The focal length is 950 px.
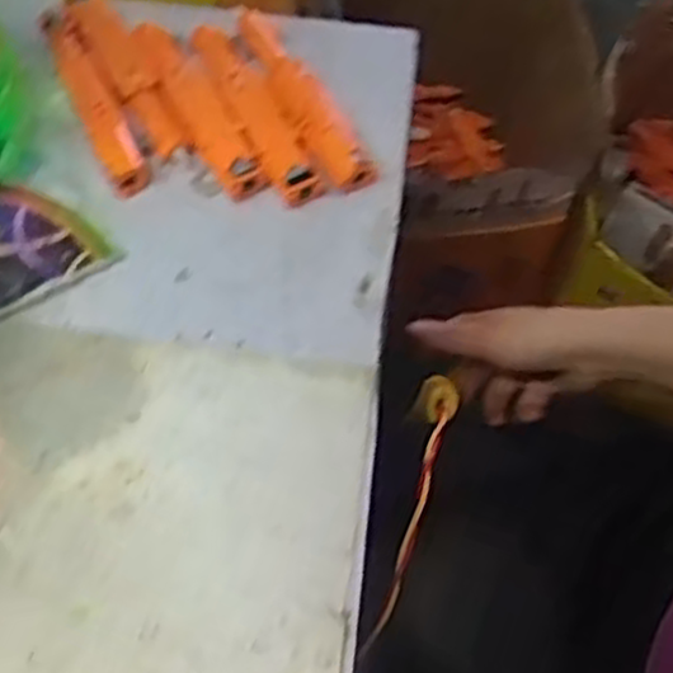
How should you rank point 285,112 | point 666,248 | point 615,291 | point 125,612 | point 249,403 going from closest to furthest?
point 125,612
point 249,403
point 285,112
point 666,248
point 615,291

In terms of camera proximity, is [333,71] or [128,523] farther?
[333,71]

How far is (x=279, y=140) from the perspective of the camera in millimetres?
488

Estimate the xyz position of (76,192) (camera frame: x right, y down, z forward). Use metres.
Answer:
(-0.133, -0.074, 0.483)

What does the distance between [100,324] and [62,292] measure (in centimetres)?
2.5

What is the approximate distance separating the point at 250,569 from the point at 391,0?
32.33 inches

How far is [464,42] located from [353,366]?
76.5cm

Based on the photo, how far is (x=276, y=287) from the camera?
1.551ft

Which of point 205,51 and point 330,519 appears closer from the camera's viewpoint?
point 330,519

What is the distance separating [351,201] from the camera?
1.621 ft

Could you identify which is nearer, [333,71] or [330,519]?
[330,519]

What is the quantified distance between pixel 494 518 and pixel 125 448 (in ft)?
0.685

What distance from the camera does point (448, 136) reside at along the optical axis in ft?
3.985

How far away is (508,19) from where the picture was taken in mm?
1081

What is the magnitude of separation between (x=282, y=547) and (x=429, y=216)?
526mm

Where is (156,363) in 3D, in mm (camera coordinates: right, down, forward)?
(-87, 13, 454)

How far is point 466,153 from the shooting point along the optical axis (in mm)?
1215

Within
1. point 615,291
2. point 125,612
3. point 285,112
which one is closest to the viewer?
point 125,612

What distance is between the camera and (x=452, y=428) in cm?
54.4

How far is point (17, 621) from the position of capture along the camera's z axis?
1.301 ft

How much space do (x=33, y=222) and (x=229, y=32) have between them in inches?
5.91

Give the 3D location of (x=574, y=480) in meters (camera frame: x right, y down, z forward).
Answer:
(0.130, 0.079, 0.525)

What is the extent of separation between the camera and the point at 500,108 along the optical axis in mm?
1174
